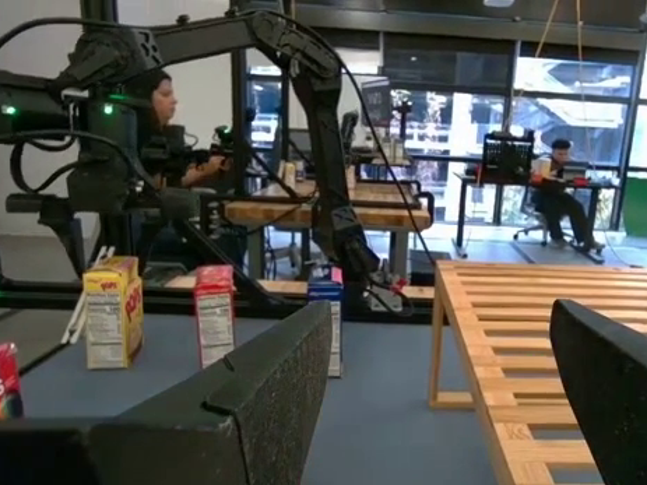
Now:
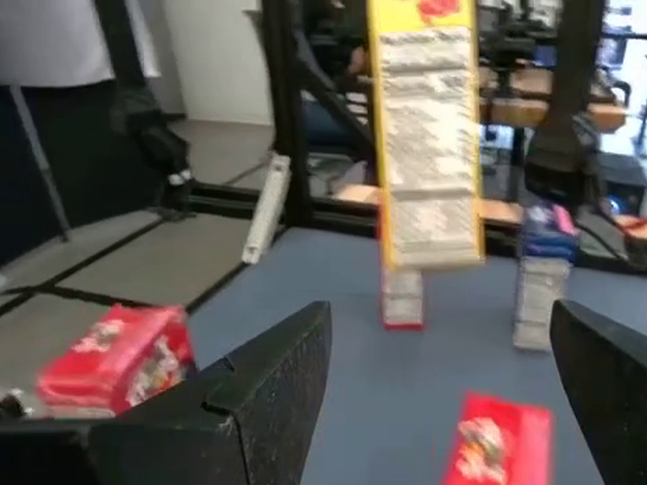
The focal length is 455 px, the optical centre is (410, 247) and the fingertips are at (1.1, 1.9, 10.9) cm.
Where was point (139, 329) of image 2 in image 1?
out of view
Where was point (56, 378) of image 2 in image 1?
out of view
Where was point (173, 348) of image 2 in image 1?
[2, 377]
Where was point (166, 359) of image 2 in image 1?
out of view
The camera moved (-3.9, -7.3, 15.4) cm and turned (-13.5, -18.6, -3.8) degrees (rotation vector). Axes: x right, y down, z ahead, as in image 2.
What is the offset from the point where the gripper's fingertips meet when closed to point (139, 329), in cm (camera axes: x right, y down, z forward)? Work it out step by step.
Same point in image 1: out of view, so can't triangulate
Depth by eye ≈ 26.4 cm
Right of the camera ≈ -15.9 cm
Down from the camera ≈ 4.8 cm
From the fingertips = (right, down, depth) - fingertips = (-15.9, 4.8, 26.4) - (1.1, 1.9, 10.9) = (-17.0, 2.9, 15.5) cm
Between the fingers? no
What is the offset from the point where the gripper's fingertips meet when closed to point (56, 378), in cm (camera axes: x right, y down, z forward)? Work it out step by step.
Same point in image 1: out of view, so can't triangulate
Depth by eye ≈ 23.1 cm
Right of the camera ≈ -18.2 cm
Down from the camera ≈ 6.8 cm
From the fingertips = (right, down, depth) - fingertips = (-18.2, 6.8, 23.1) - (1.1, 1.9, 10.9) = (-19.3, 4.9, 12.2) cm
Between the fingers? no
